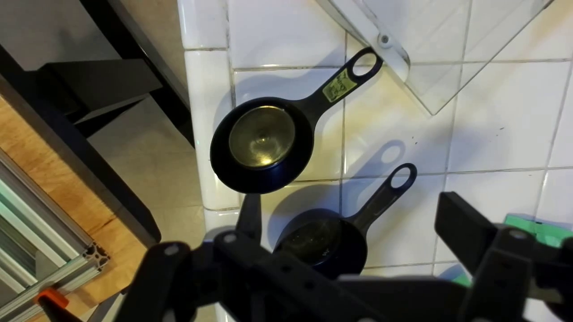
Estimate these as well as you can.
The bowl at (x=322, y=237) is how far from the spot at pixel (x=32, y=157)? [centimeters] 38.1
The spot at pixel (x=470, y=70) is how far from the tiled countertop at (x=496, y=138)? [centimeters] 7.8
The spot at pixel (x=23, y=29) is how far from the spot at pixel (x=230, y=154)? [centimeters] 111.4
The spot at pixel (x=201, y=181) is how far from the spot at pixel (x=442, y=61)? [centimeters] 25.4
From where this photo was taken, how far away is the spot at pixel (x=23, y=29)? [centimeters] 101.0
How far back from the lens is the spot at pixel (x=230, y=154)? [centimeters] 30.5
Could you estimate how far the tiled countertop at (x=496, y=138) is from the camera? [centimeters] 32.9
